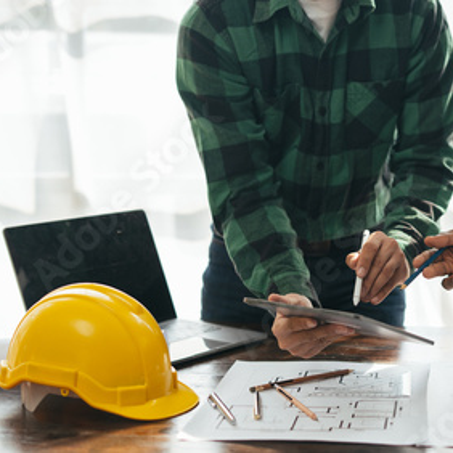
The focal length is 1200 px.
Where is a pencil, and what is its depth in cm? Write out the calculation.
Location: (302, 379)
Edge pixels: (249, 389), (352, 370)
Apparent span = sqrt((352 - 249)^2 + (389 - 370)^2) = 105 px
True span: about 15.5 cm
Depth = focal length * true span / apparent span = 1200 * 15.5 / 105 = 177.1 cm
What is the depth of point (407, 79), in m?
2.17
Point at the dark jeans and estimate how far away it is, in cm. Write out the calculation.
Location: (322, 280)
Edge pixels: (203, 286), (402, 291)
Apparent span = sqrt((402 - 203)^2 + (291 - 286)^2) = 199 px
True span: about 36.6 cm
Depth = focal length * true span / apparent span = 1200 * 36.6 / 199 = 220.7 cm
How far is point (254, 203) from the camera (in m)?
2.08
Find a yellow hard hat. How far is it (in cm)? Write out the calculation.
Location: (97, 354)
Edge pixels: (20, 325), (196, 395)
Apparent span = sqrt((196 - 20)^2 + (395 - 325)^2) = 189 px
True span: about 26.6 cm
Depth = focal length * true span / apparent span = 1200 * 26.6 / 189 = 168.9 cm
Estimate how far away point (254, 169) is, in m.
2.09
